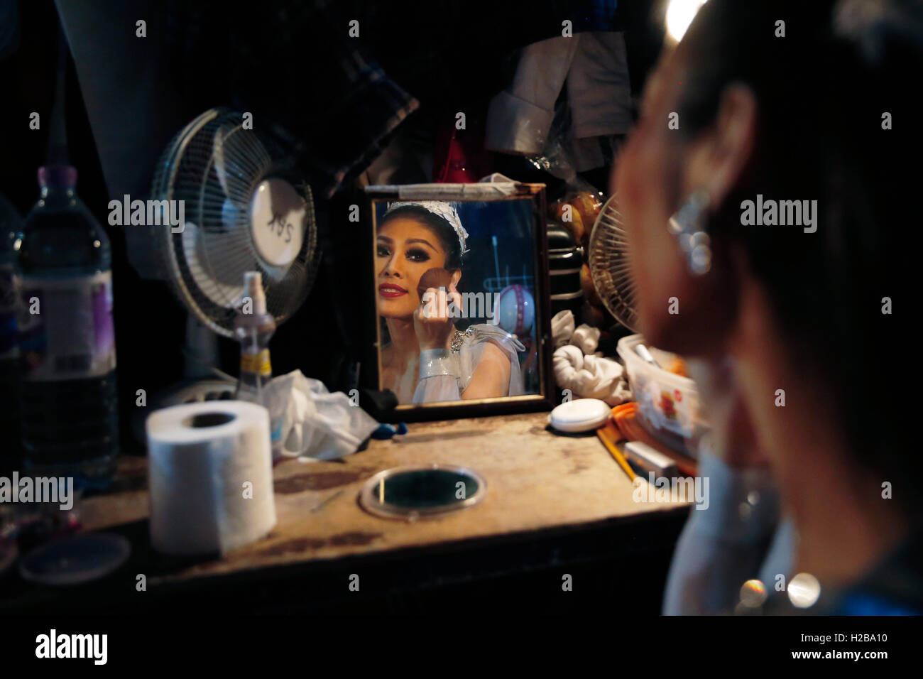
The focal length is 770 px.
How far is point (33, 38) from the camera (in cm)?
78.9
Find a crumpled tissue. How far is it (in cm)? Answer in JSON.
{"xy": [314, 418], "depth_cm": 75.6}
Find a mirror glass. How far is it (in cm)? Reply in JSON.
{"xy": [457, 300], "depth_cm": 83.0}
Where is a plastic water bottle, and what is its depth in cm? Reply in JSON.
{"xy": [67, 337], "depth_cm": 63.9}
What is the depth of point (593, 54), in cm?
112.3
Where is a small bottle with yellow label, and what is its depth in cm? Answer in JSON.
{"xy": [254, 340], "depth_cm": 72.3}
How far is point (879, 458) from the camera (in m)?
0.45
